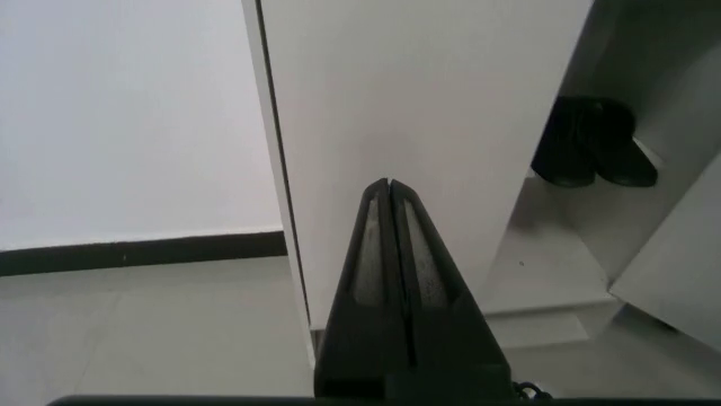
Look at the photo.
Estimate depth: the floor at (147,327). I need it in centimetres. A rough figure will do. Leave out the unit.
63

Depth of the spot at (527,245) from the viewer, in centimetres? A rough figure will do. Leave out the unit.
61

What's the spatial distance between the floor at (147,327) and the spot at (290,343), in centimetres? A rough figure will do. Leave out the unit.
25

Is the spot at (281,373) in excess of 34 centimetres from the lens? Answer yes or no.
Yes

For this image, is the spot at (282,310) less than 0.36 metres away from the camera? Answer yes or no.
No

